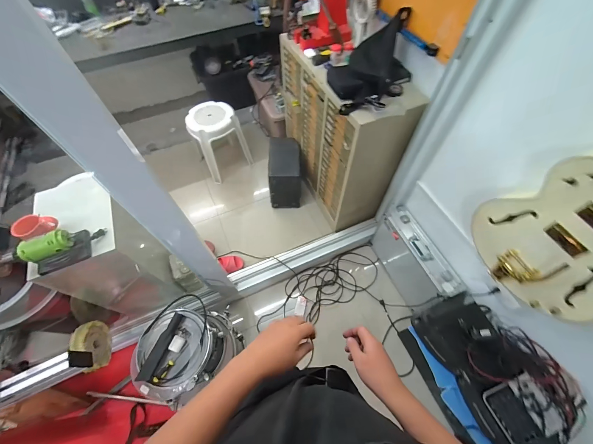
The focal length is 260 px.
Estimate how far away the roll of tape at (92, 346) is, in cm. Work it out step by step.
Edge pixels: (90, 321), (90, 371)
Real span ≈ 21.1 cm
Span in pixels = 371 - 321 = 50 px
Distance = focal length · real span / span in pixels = 260 · 21.1 / 50 = 109.7 cm
